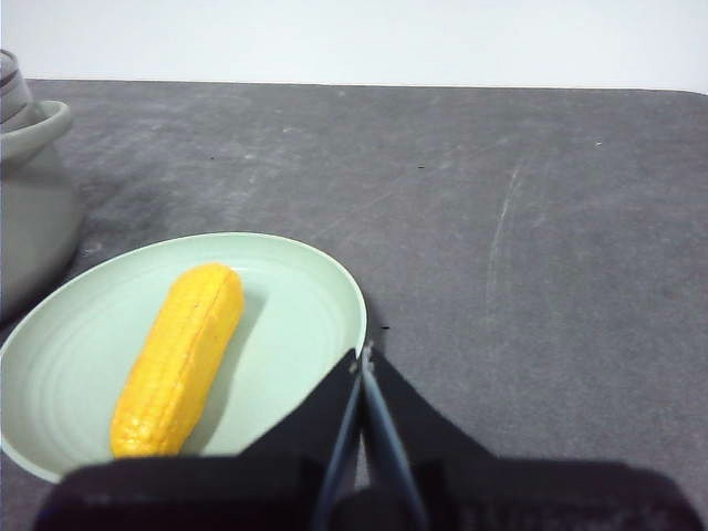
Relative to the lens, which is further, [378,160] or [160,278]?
[378,160]

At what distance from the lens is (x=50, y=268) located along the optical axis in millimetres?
333

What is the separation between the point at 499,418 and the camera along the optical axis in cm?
25.9

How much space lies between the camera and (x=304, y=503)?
0.201 ft

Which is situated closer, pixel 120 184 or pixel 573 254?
pixel 573 254

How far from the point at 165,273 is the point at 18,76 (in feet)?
0.50

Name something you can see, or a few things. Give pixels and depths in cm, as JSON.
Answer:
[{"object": "corn", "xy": [180, 358], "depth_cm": 24.6}]

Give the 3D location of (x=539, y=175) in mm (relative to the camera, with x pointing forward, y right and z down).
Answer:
(488, 172, -87)

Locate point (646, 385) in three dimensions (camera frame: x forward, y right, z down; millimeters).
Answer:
(274, 155, 66)

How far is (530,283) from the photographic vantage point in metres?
0.35

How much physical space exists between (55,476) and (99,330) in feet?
0.38

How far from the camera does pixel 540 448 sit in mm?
244

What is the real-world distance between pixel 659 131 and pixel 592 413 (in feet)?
1.46

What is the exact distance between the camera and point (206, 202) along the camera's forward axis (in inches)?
18.23

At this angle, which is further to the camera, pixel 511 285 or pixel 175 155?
pixel 175 155

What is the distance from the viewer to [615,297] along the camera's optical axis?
335mm

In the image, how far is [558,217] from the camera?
422 millimetres

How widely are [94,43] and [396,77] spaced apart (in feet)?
1.59
